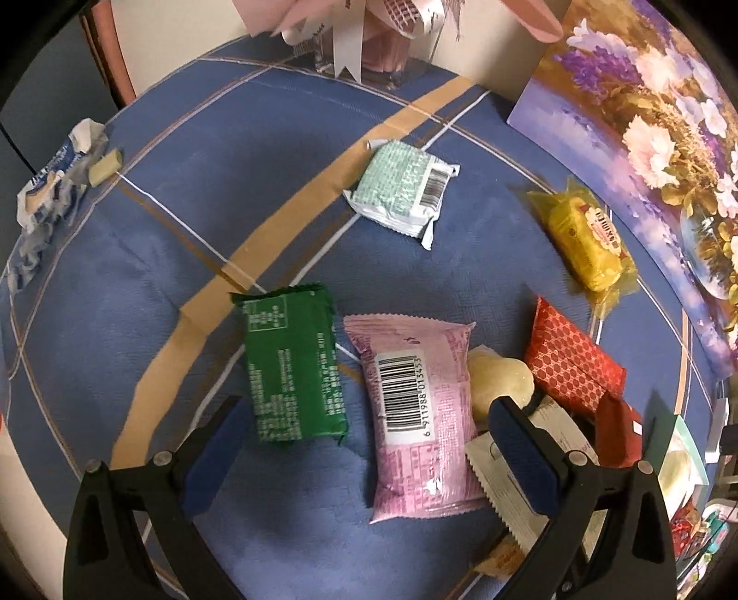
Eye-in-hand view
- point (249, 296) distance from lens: 14.0 centimeters
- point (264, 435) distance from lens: 11.1 centimeters
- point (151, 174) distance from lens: 17.5 centimeters
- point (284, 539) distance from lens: 11.6 centimeters
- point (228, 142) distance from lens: 18.9 centimeters
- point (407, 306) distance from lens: 16.1 centimeters
